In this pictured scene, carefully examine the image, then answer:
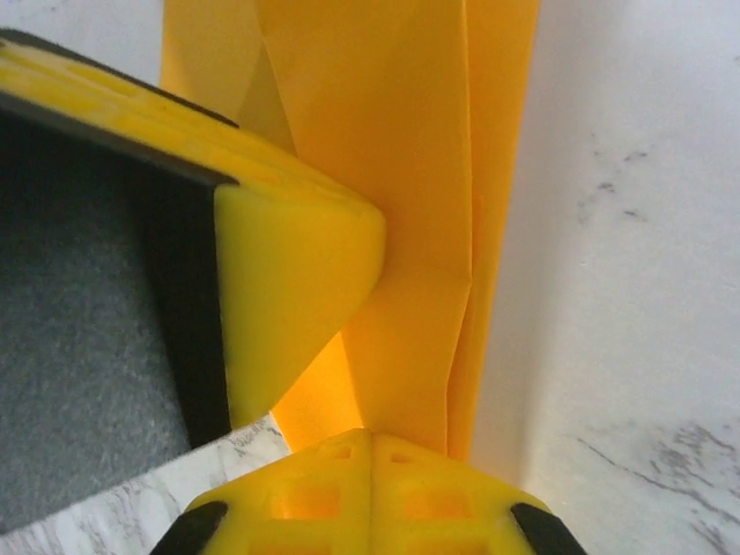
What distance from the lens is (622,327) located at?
0.067 metres

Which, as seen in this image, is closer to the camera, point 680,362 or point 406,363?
point 680,362

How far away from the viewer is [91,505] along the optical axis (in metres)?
0.172

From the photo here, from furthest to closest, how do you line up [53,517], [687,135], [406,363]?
[53,517], [406,363], [687,135]

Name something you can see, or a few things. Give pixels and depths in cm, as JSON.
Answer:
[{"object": "layered paper", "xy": [405, 174], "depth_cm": 8.2}]

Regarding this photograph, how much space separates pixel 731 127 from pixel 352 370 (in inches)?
2.86

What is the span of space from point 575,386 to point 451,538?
0.031 m

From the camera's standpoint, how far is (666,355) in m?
0.064

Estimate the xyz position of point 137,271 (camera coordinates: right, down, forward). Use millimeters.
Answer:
(-24, -1, 47)

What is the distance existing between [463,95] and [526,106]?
10 millimetres

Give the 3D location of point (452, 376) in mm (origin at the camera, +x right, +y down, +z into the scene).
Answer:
(15, 17, 82)

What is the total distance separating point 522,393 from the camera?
77 millimetres

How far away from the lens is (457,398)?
0.083 metres

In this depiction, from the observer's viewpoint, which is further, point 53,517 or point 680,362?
point 53,517

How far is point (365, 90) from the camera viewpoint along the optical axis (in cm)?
8.4

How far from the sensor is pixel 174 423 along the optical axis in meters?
0.058

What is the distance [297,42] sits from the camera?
92 mm

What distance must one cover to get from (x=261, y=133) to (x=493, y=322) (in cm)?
6.6
